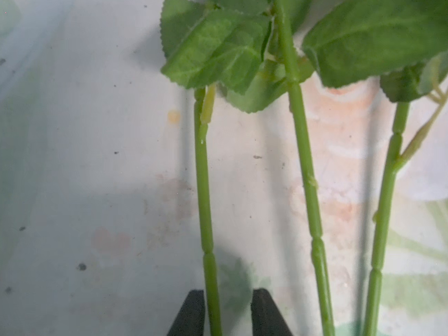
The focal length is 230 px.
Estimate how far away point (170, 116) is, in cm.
10.3
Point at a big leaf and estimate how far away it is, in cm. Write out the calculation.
Location: (219, 53)
Opposite edges: (180, 44), (262, 57)
Apparent size = √((262 − 180)² + (57 − 44)²) = 83 px
Real size ≈ 2.9 cm
Distance = focal length × real size / apparent size = 230 × 2.9 / 83 = 8.0 cm
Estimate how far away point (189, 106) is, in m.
0.104
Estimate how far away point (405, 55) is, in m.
0.066
